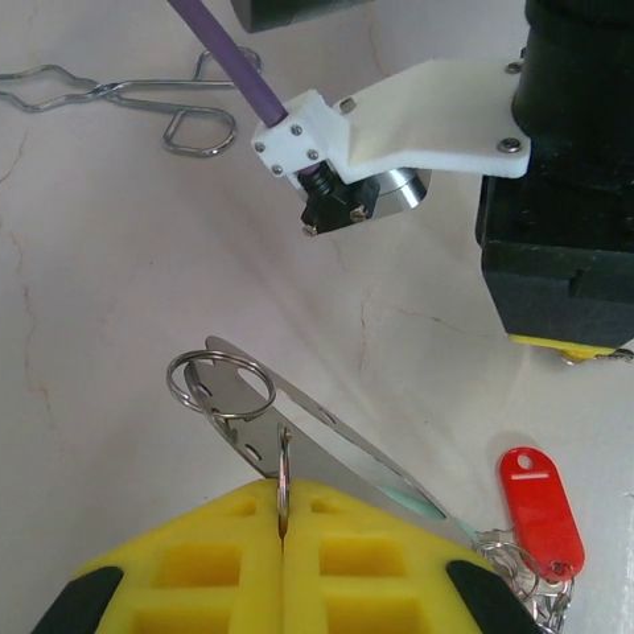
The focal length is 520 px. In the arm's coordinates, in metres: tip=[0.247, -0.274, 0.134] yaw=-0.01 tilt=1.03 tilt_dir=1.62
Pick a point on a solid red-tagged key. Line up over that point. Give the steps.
Solid red-tagged key: pixel (538, 505)
Going straight down, the gripper lands at: (318, 585)
Gap right in the image ≈ 0.085 m
Gap up in the image ≈ 0.026 m
Image right, in the arm's axes = (cos(yaw), sin(yaw)) = (cos(-0.01), sin(-0.01)) = (1.000, -0.010)
Image up, in the arm's axes = (-sin(yaw), cos(yaw)) = (0.010, 1.000)
Move = gap right × image right + gap up × image up = 0.085 × (1.000, -0.010) + 0.026 × (0.010, 1.000) = (0.085, 0.025) m
Target = tip + move = (0.247, -0.274) + (0.085, 0.025) = (0.332, -0.249) m
Length of the move = √(0.085² + 0.025²) = 0.089 m
Lined up already (within 0.02 m)? 0.089 ≥ 0.02, so no
